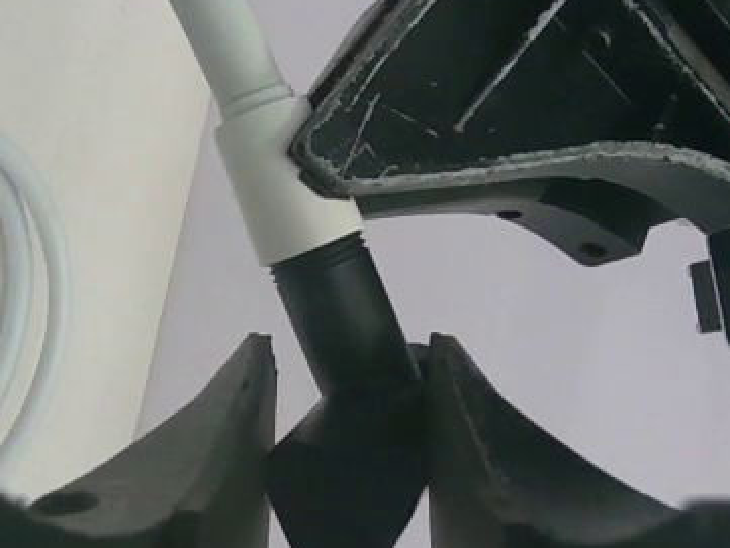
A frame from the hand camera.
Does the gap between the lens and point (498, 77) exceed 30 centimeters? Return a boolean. false
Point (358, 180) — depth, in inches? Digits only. 5.8
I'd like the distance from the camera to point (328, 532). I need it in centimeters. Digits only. 12.8
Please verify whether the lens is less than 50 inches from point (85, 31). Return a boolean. true
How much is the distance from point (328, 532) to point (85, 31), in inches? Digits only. 19.1
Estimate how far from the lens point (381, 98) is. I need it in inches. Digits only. 6.0
